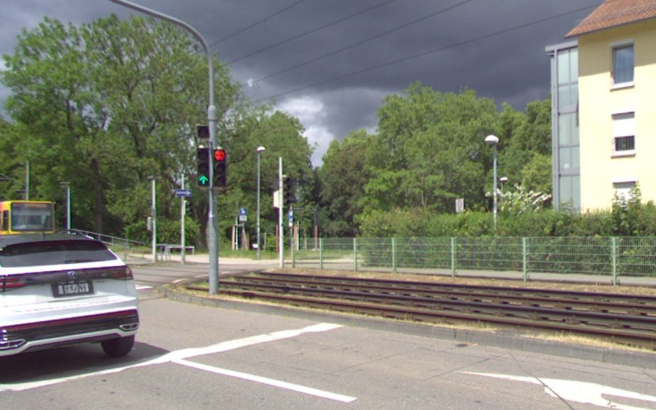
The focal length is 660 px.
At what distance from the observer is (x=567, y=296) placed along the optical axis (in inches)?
538

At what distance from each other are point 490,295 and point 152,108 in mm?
39568

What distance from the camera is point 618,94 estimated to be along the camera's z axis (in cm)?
2437

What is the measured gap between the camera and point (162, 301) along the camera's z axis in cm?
696

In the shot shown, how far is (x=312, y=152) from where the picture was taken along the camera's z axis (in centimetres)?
6138

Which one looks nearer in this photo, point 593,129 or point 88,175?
point 593,129

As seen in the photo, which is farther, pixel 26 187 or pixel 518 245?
pixel 26 187

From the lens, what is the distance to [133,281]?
6778 millimetres

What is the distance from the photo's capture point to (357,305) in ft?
39.8

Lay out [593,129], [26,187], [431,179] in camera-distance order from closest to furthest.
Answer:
1. [593,129]
2. [26,187]
3. [431,179]

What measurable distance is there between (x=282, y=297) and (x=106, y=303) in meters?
9.77

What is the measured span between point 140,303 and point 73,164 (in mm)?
46080

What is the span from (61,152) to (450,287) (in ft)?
131

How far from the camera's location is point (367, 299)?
46.9ft

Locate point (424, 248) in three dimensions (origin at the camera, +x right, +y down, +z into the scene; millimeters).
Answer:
(3354, 1465, 22370)

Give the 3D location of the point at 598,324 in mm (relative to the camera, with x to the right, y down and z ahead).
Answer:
(4276, 1848, 9960)

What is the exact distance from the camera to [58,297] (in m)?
6.30

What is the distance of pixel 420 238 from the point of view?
2246cm

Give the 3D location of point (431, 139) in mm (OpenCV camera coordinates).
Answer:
(12391, -7579, 77539)

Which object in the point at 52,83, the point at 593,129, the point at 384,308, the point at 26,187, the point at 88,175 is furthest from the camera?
the point at 26,187

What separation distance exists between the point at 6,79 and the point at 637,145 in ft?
139

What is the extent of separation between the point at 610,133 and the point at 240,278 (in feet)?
49.1

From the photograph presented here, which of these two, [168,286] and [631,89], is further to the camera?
[631,89]
